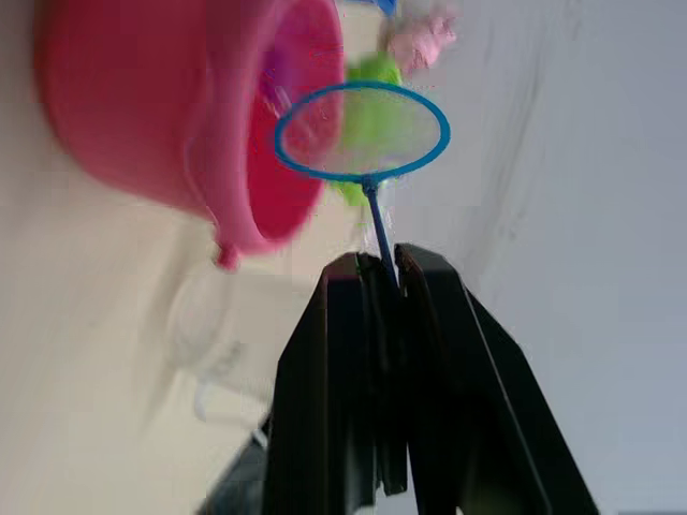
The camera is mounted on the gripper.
<question>Compare the depth of pixel (148,416) and pixel (192,33). Which is farther?</question>
<answer>pixel (148,416)</answer>
<question>How far back from the lens is pixel (234,93)? Report lengths in cm. Leave out the unit.</question>
<answer>13.3</answer>
<question>Camera distance of pixel (386,75)? Report lengths in cm. Leave out the unit.</question>
<answer>31.8</answer>
<question>depth from camera for pixel (516,135)
Report lengths in cm. Leave out the unit.</question>
<answer>76.5</answer>
<question>In this picture, how far from the camera is pixel (150,401)? Report lengths in cm. Leave out the unit.</question>
<answer>30.1</answer>
